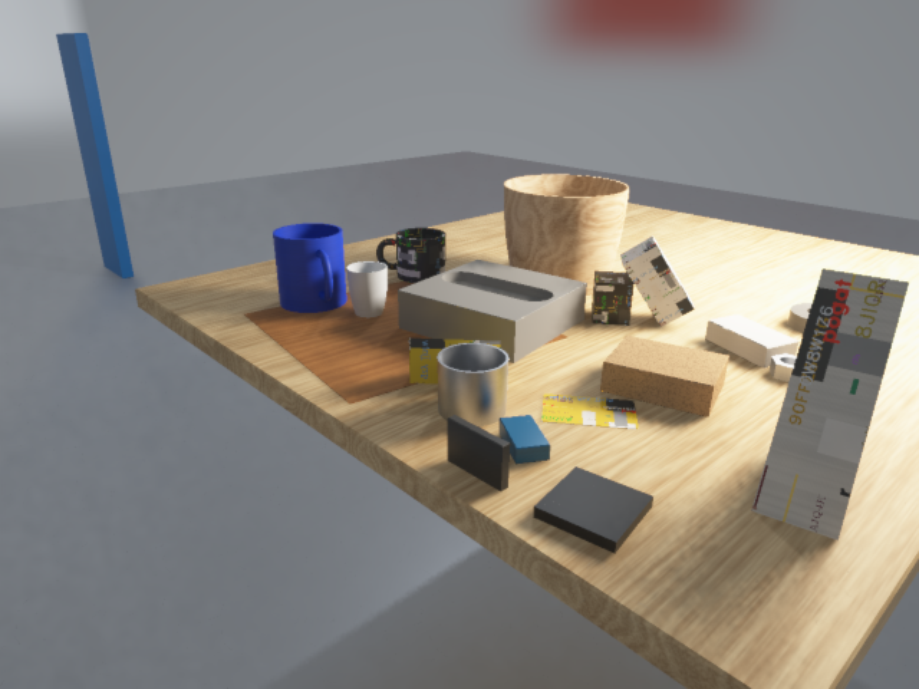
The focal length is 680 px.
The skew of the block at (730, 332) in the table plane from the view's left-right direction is 65°.
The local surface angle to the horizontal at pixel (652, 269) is 90°.
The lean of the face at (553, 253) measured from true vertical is 8°.
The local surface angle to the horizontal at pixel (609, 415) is 0°.
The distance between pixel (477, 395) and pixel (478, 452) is 8.1 centimeters.
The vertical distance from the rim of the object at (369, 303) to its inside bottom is 5.8 centimeters.
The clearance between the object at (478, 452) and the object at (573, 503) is 3.3 centimeters.
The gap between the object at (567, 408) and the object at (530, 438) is 1.9 centimeters.
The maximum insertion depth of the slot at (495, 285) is 1.3 centimeters.
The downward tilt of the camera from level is 24°.
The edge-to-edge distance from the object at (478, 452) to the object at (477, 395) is 5.1 centimeters.
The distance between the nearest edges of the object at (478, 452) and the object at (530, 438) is 2.8 centimeters.
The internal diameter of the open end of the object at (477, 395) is 6.0 centimeters.
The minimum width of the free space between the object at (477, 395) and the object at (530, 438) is 1.5 centimeters.
